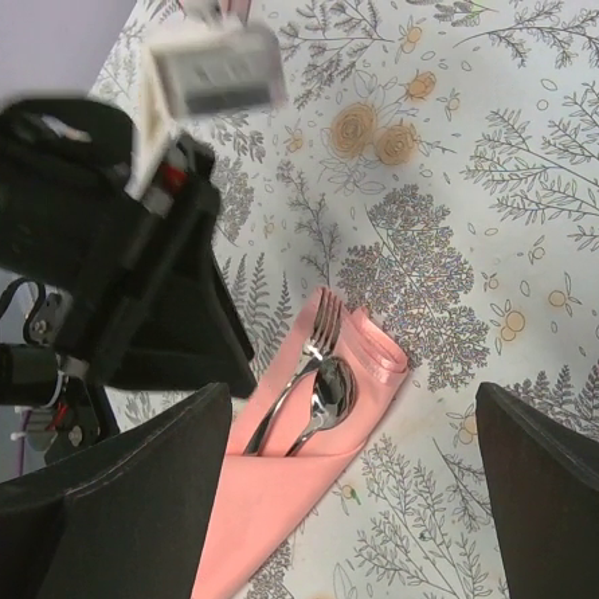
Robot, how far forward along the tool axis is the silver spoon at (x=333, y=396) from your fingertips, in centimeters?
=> 9.4 cm
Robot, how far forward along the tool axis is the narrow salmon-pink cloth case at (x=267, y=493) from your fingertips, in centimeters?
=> 5.4 cm
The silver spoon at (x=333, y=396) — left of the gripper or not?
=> yes
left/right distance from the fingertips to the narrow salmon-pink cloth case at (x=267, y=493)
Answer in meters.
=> left 0.055 m
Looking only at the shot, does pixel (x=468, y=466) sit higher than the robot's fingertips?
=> no
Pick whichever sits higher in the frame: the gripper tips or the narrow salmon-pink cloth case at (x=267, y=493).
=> the gripper tips
